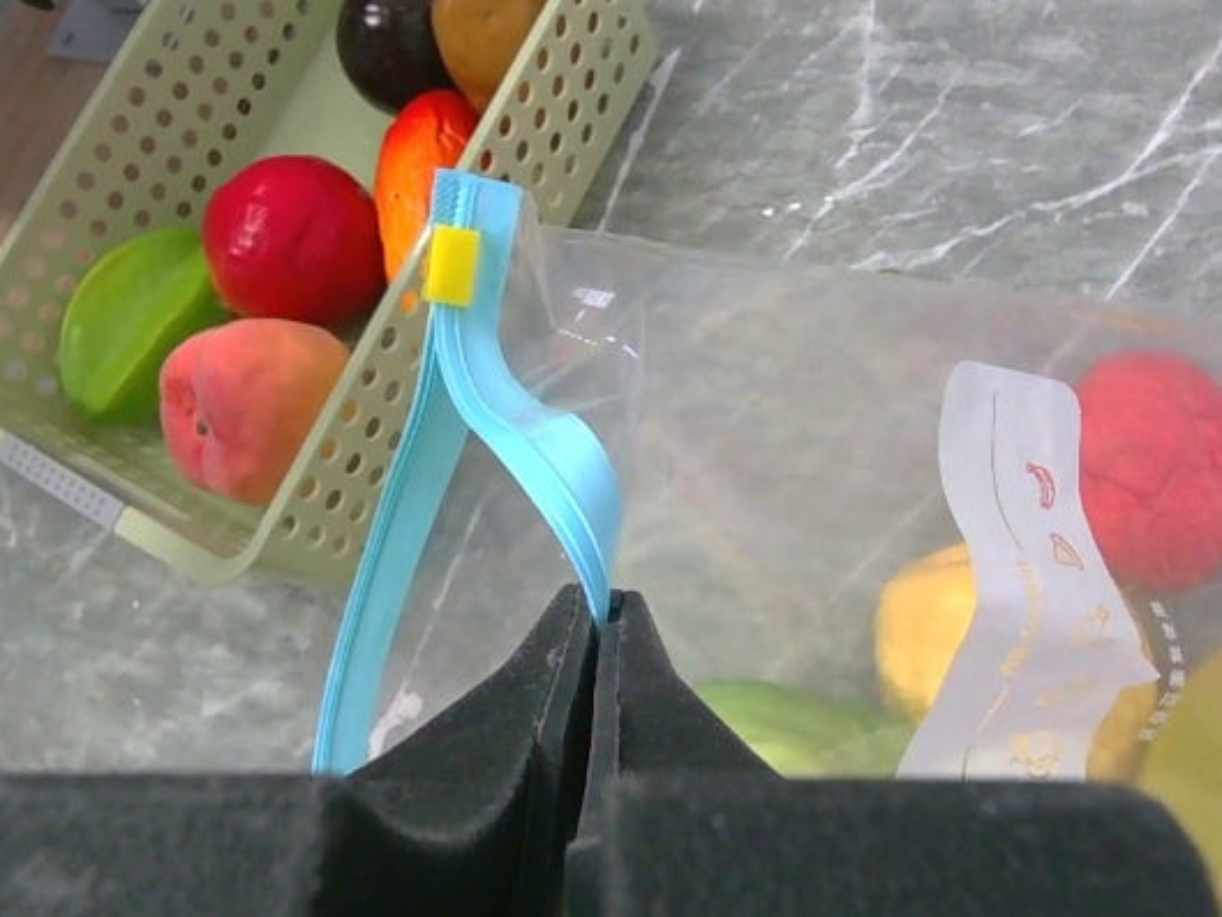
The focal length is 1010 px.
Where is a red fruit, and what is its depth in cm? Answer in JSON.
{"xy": [292, 239], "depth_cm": 39.6}
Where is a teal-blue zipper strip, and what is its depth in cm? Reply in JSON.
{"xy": [516, 430], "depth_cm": 13.9}
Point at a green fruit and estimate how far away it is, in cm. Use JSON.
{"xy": [142, 308], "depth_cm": 44.1}
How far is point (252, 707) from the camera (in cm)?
41.2
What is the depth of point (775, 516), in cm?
35.6
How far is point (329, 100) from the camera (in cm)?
50.1
